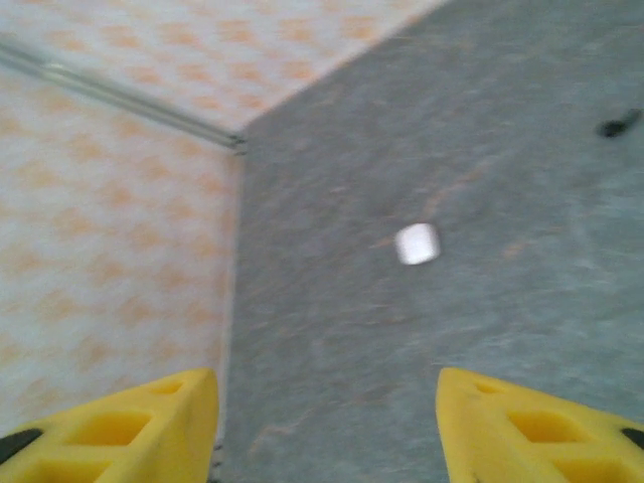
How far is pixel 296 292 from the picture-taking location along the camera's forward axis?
2.085 feet

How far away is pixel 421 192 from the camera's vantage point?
0.492 metres

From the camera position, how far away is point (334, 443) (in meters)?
0.523

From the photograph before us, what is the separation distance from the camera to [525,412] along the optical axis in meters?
0.070

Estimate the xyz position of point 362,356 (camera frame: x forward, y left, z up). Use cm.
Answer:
(51.4, -4.8, -15.5)

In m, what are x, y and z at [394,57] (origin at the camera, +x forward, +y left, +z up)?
(0.566, -0.100, 0.261)

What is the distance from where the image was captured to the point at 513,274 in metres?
0.393

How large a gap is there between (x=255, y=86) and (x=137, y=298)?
457 mm

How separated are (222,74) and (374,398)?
1.952 ft

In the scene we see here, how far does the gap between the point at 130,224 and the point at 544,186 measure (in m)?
0.693

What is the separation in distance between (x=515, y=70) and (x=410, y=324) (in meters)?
0.310

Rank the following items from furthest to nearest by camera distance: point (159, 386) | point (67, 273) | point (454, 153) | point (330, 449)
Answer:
point (67, 273)
point (330, 449)
point (454, 153)
point (159, 386)

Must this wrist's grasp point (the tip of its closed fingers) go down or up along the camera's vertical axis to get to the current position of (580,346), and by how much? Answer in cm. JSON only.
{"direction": "down", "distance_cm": 6.0}

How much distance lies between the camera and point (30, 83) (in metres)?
0.667

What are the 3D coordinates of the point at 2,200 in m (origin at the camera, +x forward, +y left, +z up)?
(0.618, 0.513, 0.059)

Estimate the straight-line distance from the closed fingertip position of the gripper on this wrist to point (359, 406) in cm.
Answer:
45.1

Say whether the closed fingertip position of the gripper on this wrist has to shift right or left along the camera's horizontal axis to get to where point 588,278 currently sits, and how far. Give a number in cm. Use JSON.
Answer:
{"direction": "right", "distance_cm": 23.2}

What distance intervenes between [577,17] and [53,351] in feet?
2.765

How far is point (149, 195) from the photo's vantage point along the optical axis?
780 millimetres

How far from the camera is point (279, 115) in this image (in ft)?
2.506

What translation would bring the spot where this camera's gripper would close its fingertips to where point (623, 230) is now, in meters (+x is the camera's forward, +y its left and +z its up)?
(0.240, -0.254, 0.041)

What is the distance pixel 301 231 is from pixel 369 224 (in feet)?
0.482

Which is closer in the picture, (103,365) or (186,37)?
(186,37)

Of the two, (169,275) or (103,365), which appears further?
(169,275)

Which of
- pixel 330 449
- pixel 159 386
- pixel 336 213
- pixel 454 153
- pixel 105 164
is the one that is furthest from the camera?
pixel 105 164

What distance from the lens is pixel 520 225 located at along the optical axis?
1.301 feet

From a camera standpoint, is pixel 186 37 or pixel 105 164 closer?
pixel 186 37
